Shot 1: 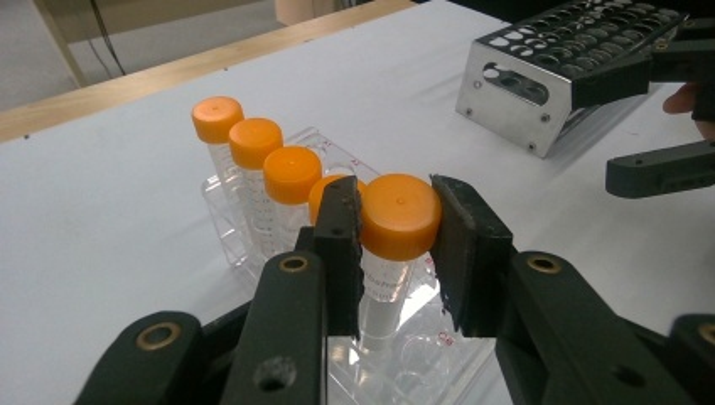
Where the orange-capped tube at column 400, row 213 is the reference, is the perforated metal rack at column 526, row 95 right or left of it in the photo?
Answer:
right
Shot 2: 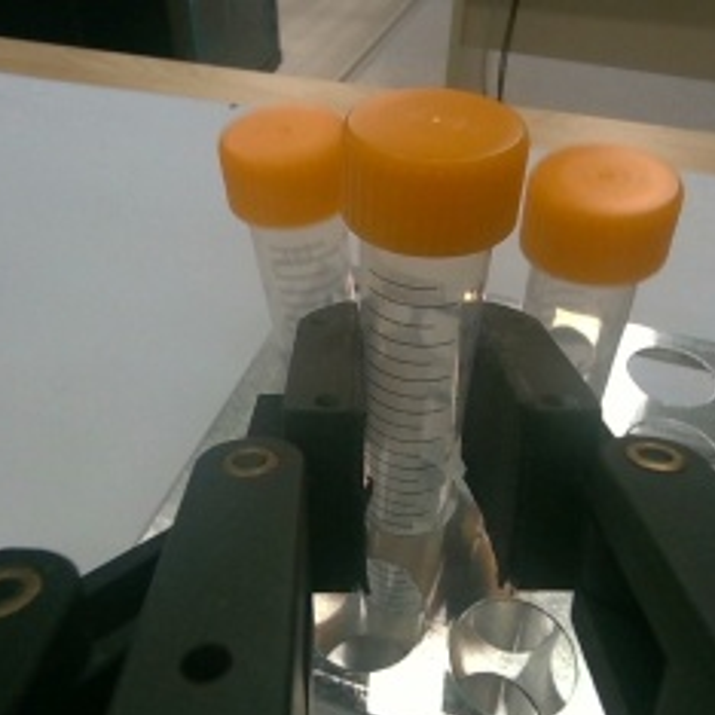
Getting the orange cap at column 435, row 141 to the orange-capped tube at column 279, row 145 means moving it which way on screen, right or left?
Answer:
left
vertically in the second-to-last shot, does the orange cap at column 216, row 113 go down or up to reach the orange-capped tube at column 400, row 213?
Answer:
down
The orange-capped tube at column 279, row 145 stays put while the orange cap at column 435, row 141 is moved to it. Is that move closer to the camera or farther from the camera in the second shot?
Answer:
farther
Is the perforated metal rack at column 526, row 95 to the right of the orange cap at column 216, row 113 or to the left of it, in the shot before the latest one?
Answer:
right
